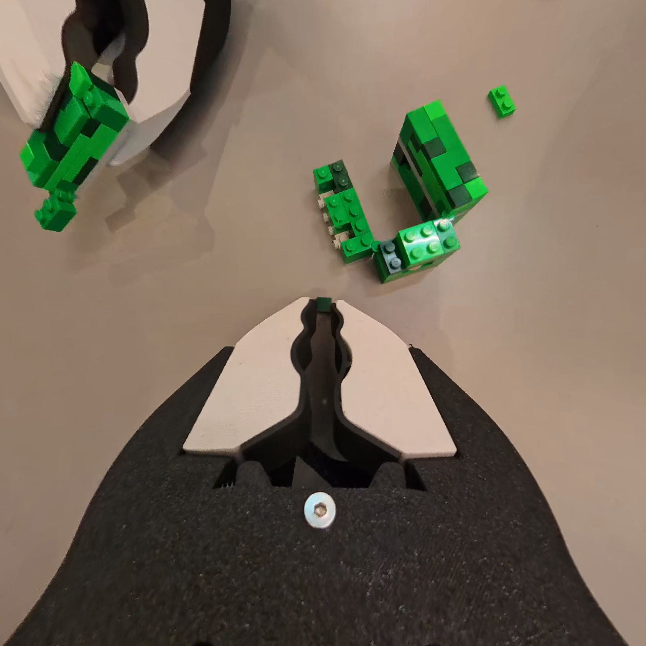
Question: Next, the distance between point (233, 199) and point (149, 343). (Unit: inches) Roughly is fine. Format: JSON
Answer: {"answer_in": 4}

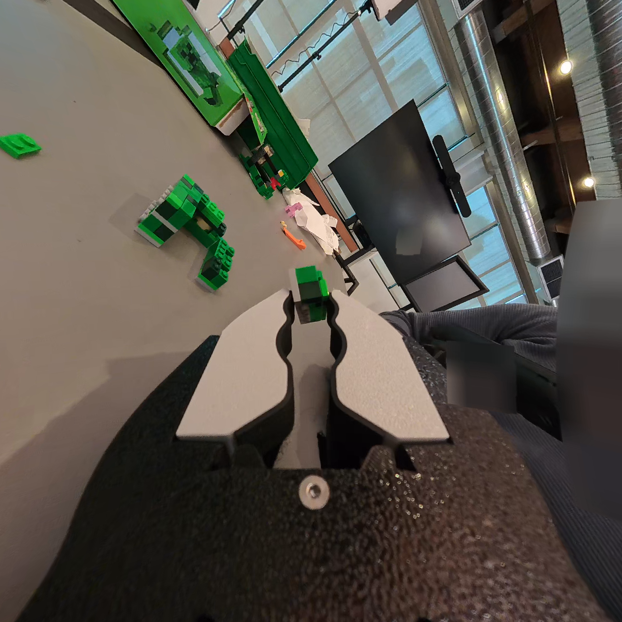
Question: Next, the distance between point (187, 145) and point (516, 132). (Unit: inches) Roughly is fine. Format: JSON
Answer: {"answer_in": 166}

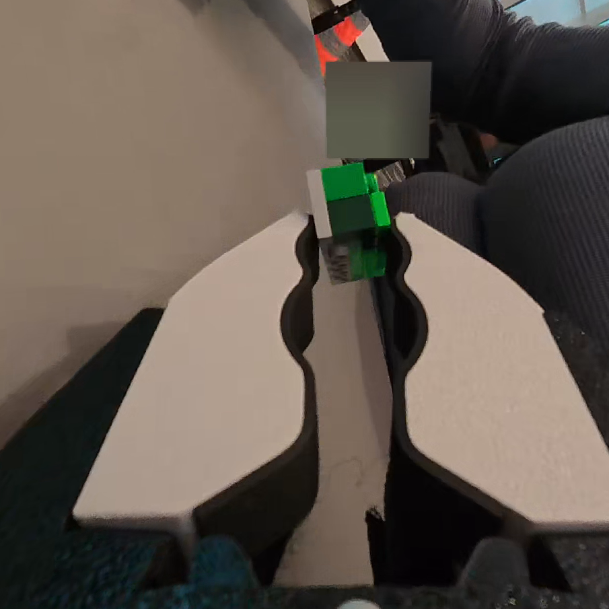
Question: Next, the distance between point (230, 436) and point (56, 113). (Unit: inches) Roughly is fine. Format: JSON
Answer: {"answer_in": 4}

